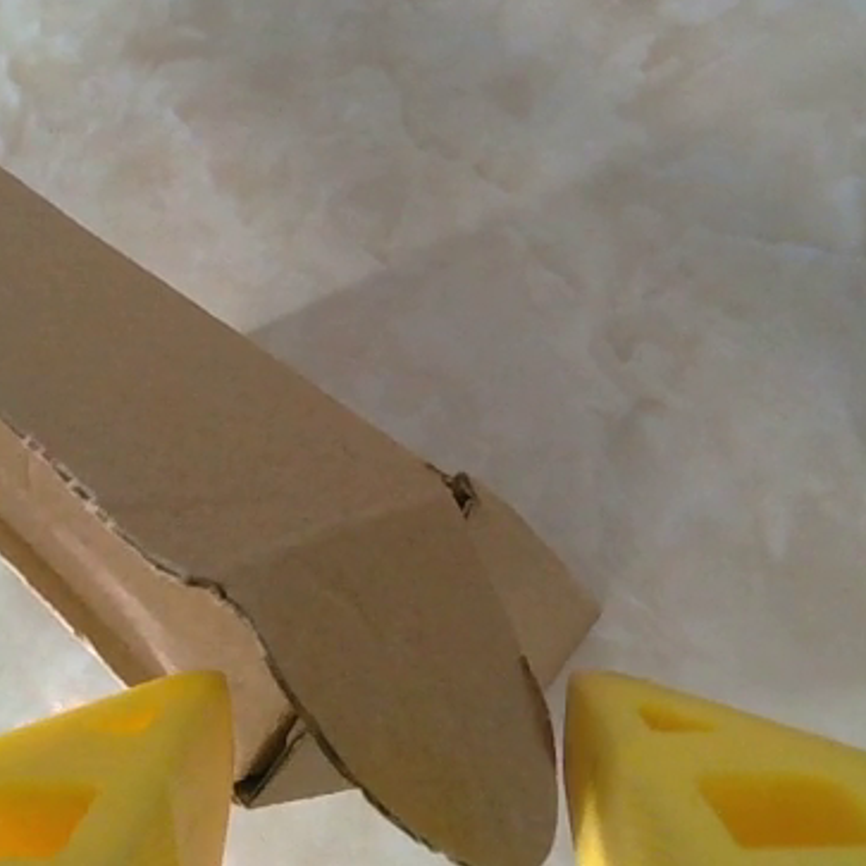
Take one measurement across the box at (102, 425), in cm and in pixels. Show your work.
True size: about 4.9 cm
Edge pixels: (10, 561), (187, 300)
Apparent size = sqrt((187 - 10)^2 + (561 - 300)^2) = 315 px
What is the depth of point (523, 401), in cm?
28.6
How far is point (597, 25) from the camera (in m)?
0.32
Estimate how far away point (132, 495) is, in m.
0.09
